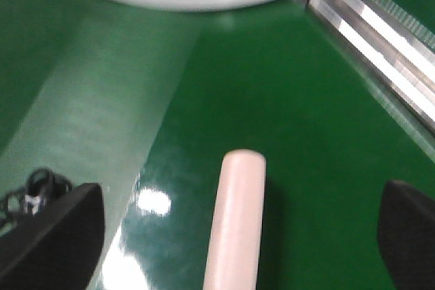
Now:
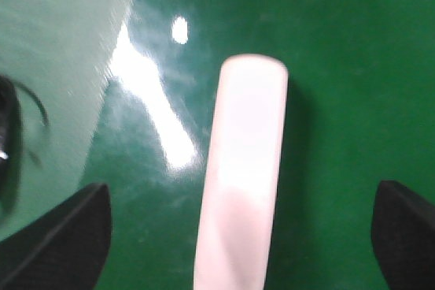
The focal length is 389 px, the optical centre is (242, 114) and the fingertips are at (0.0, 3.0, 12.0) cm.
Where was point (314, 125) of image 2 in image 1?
[285, 209]
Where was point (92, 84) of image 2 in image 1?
[125, 185]
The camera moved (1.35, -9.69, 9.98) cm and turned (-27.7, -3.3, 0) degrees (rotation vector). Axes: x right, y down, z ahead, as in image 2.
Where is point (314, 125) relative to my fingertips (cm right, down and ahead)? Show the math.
In image 1: (285, 209)
Lens distortion: small
With the camera's turn undone = (285, 209) rotated by (27.7, 3.3, 0) degrees = (308, 17)
Disparity in y = 17 − 125 = -108 px
Pixels from centre = 17 − 114 = -97 px
Depth = (focal length × move down − pixels from centre × move ahead) / disparity = (389 × (-9.69) − (-97) × 9.98) / (-108) = (-3769.41 − (-968.06)) / (-108) = -2801.35 / (-108) = 25.9 cm
Right of the camera = (x − centre x) × depth / focal length = (314 − 242) × 25.9 / 389 = 4.8 cm
Down from the camera = (y − centre y) × depth / focal length = (125 − 114) × 25.9 / 389 = 0.7 cm
Offset = (right, down, depth) − fingertips = (4.8, 0.7, 25.9) − (0.0, 3.0, 12.0) = (4.8, -2.3, 13.9) cm
Is that point where the fingertips would close? no
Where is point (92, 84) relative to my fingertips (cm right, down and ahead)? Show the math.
In image 1: (125, 185)
Lens distortion: small
With the camera's turn undone = (125, 185) rotated by (27.7, 3.3, 0) degrees = (146, -7)
Disparity in y = -7 − 84 = -91 px
Pixels from centre = -7 − 114 = -121 px
Depth = (focal length × move down − pixels from centre × move ahead) / disparity = (389 × (-9.69) − (-121) × 9.98) / (-91) = (-3769.41 − (-1207.58)) / (-91) = -2561.83 / (-91) = 28.2 cm
Right of the camera = (x − centre x) × depth / focal length = (92 − 242) × 28.2 / 389 = -10.9 cm
Down from the camera = (y − centre y) × depth / focal length = (84 − 114) × 28.2 / 389 = -2.2 cm
Offset = (right, down, depth) − fingertips = (-10.9, -2.2, 28.2) − (0.0, 3.0, 12.0) = (-10.9, -5.2, 16.2) cm
Is that point where the fingertips would close? no
